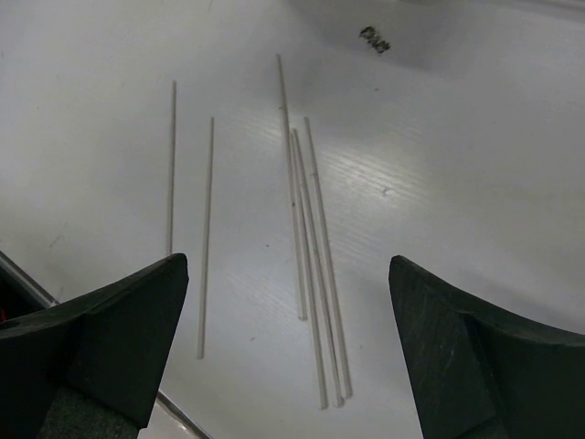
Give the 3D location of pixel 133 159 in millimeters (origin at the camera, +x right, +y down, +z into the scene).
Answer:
(-181, -62, 388)

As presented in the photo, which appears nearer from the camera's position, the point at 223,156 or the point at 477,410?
the point at 477,410

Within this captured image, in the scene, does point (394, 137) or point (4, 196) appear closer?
point (394, 137)

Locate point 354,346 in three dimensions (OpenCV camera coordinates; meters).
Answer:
(0.043, 0.104, 0.287)

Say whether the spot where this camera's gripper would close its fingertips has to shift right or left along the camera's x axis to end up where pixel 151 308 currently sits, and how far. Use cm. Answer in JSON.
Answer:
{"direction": "left", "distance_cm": 4.1}

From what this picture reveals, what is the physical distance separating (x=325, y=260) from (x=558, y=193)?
0.558ft

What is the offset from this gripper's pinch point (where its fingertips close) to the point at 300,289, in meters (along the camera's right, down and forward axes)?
(0.006, 0.042, 0.155)

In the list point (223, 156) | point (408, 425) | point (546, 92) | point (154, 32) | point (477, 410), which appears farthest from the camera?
point (154, 32)

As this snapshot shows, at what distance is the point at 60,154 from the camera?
17.22 inches

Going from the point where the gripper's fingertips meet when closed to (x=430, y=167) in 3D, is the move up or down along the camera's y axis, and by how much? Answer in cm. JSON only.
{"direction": "up", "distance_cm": 5.6}

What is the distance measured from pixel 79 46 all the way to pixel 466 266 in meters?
0.49

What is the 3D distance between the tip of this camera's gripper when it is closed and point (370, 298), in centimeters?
15.4

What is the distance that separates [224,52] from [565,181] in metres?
0.30

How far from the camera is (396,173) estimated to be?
0.908ft

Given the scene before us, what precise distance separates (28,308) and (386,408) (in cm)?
44.1

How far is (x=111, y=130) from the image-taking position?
0.40 meters

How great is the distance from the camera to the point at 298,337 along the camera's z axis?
306mm

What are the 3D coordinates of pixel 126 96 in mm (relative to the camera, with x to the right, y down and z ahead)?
(-193, -133, 394)

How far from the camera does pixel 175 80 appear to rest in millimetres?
367

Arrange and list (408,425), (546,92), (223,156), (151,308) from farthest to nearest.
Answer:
(223,156), (408,425), (546,92), (151,308)

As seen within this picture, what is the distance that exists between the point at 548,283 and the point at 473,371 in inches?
8.09

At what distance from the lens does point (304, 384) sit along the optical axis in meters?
0.30

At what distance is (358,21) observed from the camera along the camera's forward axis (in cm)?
29.1

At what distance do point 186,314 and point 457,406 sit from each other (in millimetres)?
314

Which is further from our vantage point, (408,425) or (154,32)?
(154,32)

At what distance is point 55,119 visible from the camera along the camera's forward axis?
0.44m

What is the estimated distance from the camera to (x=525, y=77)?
24.4 cm
